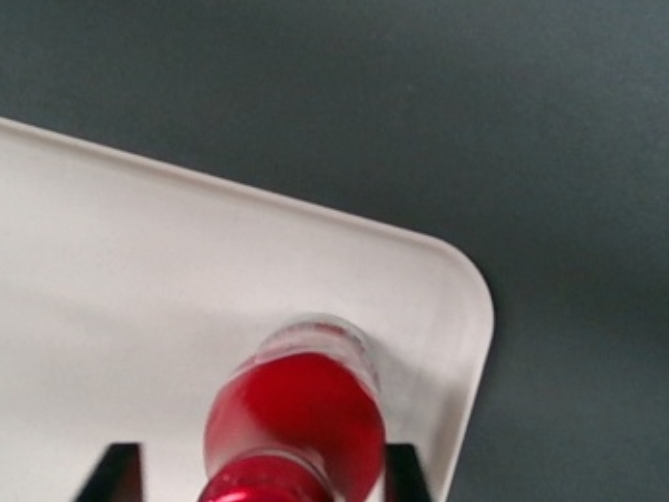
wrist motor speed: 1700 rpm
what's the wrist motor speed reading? The wrist motor speed reads 1700 rpm.
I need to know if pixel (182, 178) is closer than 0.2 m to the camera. no
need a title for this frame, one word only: Bottle
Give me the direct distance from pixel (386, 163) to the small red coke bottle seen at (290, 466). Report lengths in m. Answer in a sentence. The straight-line distance between pixel (386, 163) and the small red coke bottle seen at (290, 466) is 0.197 m.
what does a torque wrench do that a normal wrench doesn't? It lets you tighten a fastener to a specific torque so you don't over- or under-tighten it.
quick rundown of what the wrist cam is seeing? A bottle with a red label and a red cap is standing near the rounded corner of a pale tray, seen from above. The tray sits on a plain dark grey surface. Two dark gripper tips poke in at the bottom edge of the frame.
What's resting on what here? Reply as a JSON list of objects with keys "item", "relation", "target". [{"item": "bottle", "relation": "on", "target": "tray"}, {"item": "tray", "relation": "on", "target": "dark grey surface"}]
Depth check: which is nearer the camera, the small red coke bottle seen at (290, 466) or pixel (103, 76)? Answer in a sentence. Checking the small red coke bottle seen at (290, 466) against pixel (103, 76), the one with less depth is the small red coke bottle seen at (290, 466).
